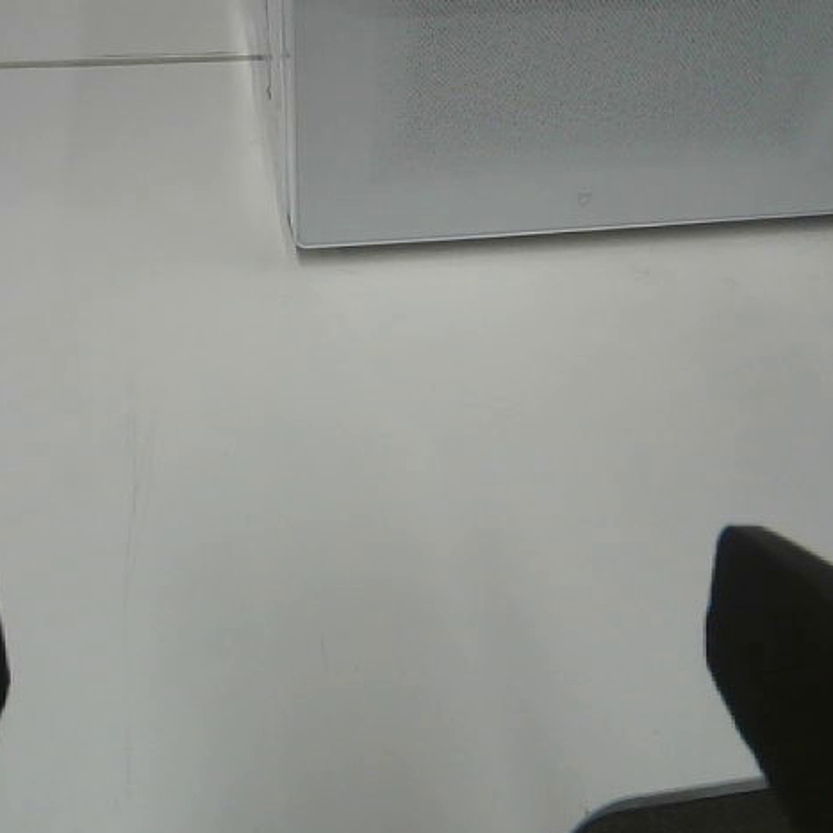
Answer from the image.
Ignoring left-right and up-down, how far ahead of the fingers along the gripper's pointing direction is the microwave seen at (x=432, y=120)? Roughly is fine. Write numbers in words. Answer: Three hundred seventy-five millimetres
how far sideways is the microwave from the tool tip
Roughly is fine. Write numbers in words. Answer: Right: forty-three millimetres
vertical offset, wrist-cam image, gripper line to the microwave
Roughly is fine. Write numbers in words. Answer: Up: forty millimetres
